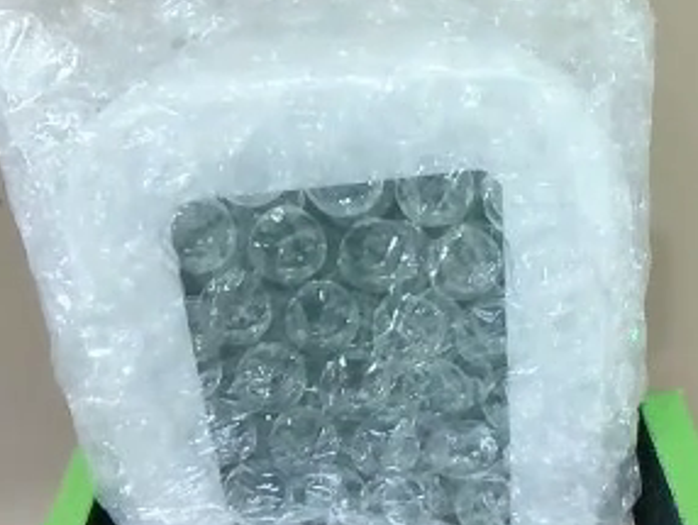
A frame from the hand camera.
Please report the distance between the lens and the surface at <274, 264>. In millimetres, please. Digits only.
105
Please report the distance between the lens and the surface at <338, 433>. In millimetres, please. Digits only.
115
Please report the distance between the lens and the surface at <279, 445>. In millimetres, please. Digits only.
115
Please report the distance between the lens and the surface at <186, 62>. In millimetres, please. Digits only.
99
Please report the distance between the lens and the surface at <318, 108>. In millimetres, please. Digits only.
98
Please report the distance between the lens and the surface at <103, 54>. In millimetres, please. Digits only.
101
